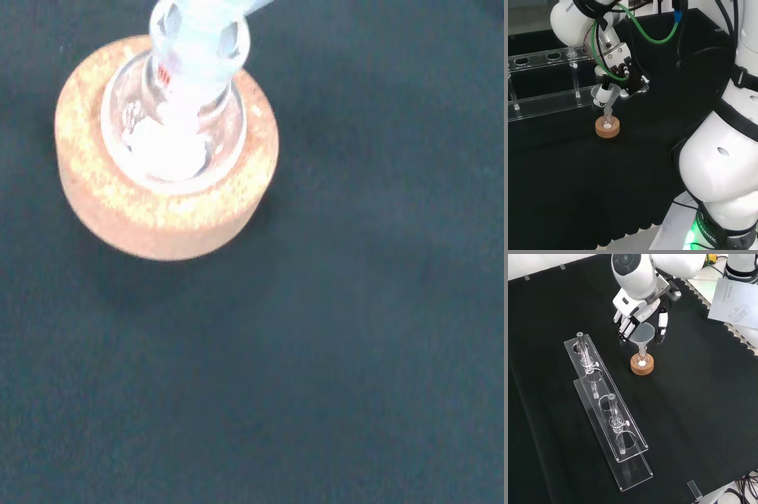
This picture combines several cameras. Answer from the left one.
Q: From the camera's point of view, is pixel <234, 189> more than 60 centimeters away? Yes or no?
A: no
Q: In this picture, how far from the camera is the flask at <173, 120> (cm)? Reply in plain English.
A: The range from the camera to the flask at <173, 120> is 21.3 centimeters.
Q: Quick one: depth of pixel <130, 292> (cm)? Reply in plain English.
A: From the viewpoint of this photo, pixel <130, 292> is 23.7 centimeters away.
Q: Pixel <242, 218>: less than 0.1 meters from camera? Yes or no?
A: no
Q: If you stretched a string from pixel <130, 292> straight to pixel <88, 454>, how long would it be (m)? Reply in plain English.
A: A straight line from pixel <130, 292> to pixel <88, 454> would be 0.057 meters long.
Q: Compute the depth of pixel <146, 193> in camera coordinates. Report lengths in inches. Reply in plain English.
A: The camera sees pixel <146, 193> at a depth of 8.6 inches.
